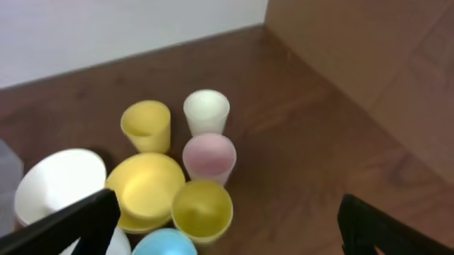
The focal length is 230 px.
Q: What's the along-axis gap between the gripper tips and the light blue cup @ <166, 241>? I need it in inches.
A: 4.9 in or so.
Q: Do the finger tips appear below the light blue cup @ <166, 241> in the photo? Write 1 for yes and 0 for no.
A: 0.
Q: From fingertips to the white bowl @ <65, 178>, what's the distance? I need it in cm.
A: About 39.2 cm.
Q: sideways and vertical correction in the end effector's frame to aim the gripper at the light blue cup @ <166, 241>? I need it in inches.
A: To line the gripper up with the light blue cup @ <166, 241> in its own frame, it should move 2.9 in to the left and 6.9 in down.
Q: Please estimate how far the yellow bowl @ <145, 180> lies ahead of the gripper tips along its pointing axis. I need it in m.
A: Approximately 0.247 m.
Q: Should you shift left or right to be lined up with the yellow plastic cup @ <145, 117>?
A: The yellow plastic cup @ <145, 117>? left.
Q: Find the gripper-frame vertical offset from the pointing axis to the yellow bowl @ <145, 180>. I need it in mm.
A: The up/down move of the end effector in its own frame that lines it up with the yellow bowl @ <145, 180> is 176 mm down.
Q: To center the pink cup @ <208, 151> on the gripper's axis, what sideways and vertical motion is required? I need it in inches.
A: The sideways and vertical offset from the gripper's axis to the pink cup @ <208, 151> is 1.1 in to the left and 4.9 in down.
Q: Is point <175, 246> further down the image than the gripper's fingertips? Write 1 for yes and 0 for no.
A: 1.
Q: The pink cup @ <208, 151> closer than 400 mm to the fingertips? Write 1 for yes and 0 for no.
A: 1
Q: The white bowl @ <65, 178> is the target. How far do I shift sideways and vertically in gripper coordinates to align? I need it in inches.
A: The sideways and vertical offset from the gripper's axis to the white bowl @ <65, 178> is 10.5 in to the left and 6.5 in down.
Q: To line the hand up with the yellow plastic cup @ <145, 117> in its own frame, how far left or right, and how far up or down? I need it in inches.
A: It's 5.5 in to the left and 3.2 in down.
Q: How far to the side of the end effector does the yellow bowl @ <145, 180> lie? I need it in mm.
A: From here, 137 mm to the left.
